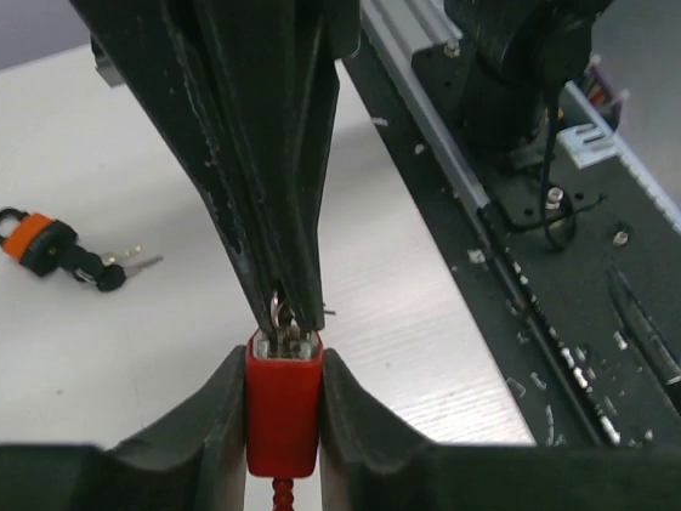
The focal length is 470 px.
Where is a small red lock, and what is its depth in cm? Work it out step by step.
Pixel: (283, 385)
Endpoints: (278, 477), (284, 358)
Size in pixels = √((284 − 278)² + (477 − 358)²) = 119 px
Real size ≈ 3.0 cm
Distance = focal length × real size / size in pixels = 470 × 3.0 / 119 = 11.8 cm
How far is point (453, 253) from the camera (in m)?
0.37
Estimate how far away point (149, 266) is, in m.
0.37
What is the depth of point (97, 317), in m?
0.36
